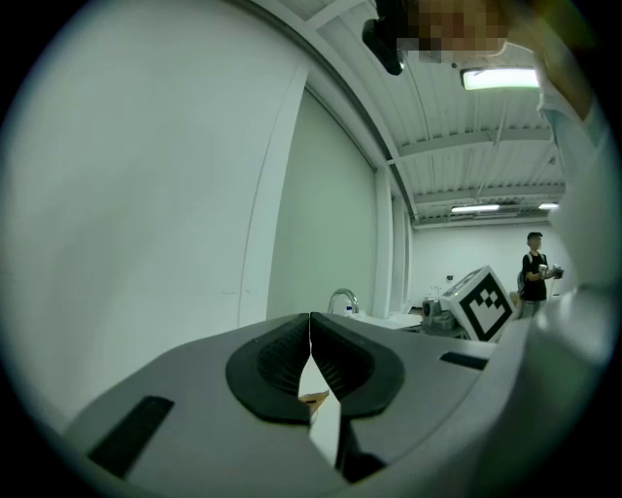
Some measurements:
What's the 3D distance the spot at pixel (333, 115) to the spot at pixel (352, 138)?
approx. 1.2 ft
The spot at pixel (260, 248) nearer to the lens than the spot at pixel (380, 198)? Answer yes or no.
yes
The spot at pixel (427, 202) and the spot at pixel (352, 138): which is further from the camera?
the spot at pixel (427, 202)
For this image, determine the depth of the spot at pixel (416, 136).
approx. 4.6 ft
